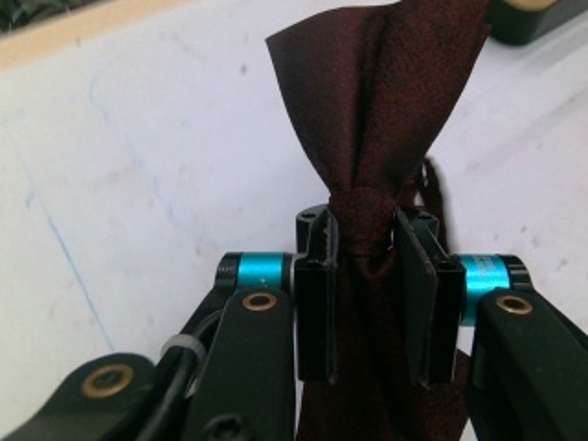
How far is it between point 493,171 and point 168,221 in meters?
0.186

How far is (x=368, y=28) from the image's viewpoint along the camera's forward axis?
95 mm

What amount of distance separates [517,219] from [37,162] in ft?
0.901

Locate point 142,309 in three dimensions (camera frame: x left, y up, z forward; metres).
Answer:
(0.072, -0.042, 0.196)

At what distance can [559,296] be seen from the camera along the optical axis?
0.187 meters

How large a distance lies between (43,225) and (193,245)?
8.3 cm

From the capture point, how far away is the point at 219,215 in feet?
0.719

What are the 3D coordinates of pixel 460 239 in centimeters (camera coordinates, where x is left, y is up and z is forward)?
(-8.8, -1.0, 20.5)

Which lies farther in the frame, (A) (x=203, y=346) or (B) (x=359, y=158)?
(B) (x=359, y=158)

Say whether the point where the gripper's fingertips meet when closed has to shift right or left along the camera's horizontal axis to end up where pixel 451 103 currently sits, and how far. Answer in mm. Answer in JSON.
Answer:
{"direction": "right", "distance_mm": 20}

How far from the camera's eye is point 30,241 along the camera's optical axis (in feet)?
0.712

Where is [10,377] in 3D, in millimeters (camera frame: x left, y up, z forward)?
(124, -69, 184)

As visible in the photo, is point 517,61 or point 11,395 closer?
point 11,395

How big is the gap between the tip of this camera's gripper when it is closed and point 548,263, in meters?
0.141

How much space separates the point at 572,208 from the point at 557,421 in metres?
0.211

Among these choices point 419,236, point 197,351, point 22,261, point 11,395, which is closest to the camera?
point 197,351

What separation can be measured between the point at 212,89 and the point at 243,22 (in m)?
0.071

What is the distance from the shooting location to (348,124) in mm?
95

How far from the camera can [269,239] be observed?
0.691ft

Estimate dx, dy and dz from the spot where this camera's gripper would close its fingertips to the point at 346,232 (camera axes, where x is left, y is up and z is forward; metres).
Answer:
(0.006, 0.005, -0.018)

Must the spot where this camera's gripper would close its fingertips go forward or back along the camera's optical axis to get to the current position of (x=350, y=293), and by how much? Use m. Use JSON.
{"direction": "back", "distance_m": 0.020}

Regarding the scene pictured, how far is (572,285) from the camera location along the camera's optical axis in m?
0.189

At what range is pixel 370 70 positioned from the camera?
3.77 inches

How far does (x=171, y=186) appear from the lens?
0.230 m

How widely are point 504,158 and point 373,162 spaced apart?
0.174 m

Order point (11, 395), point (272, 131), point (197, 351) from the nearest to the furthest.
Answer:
point (197, 351)
point (11, 395)
point (272, 131)

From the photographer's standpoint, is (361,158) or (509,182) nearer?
(361,158)
